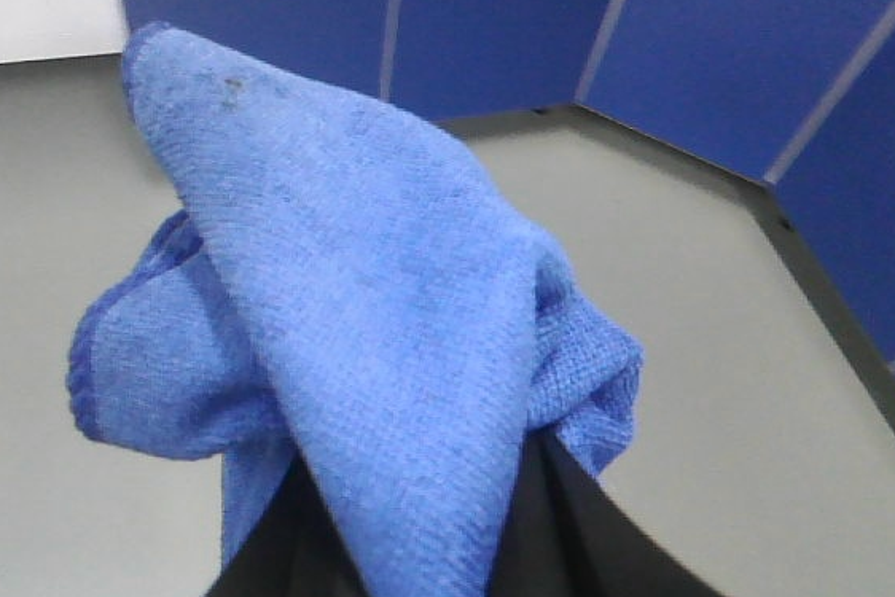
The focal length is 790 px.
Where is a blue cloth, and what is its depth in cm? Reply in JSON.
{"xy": [381, 327], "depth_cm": 10.2}
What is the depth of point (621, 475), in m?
1.222
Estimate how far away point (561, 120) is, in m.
1.658
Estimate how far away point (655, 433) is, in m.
1.268
